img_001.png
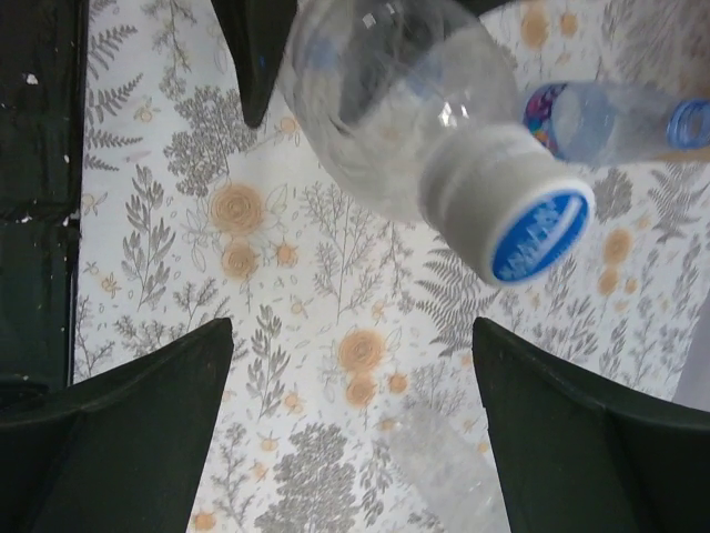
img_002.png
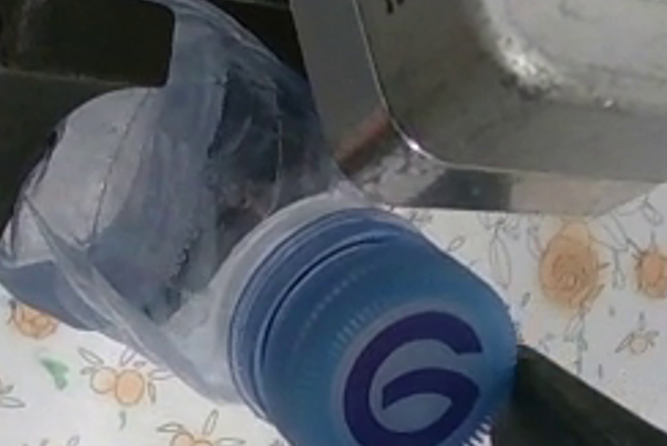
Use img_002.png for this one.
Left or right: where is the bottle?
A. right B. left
B
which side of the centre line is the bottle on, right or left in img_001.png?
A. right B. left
A
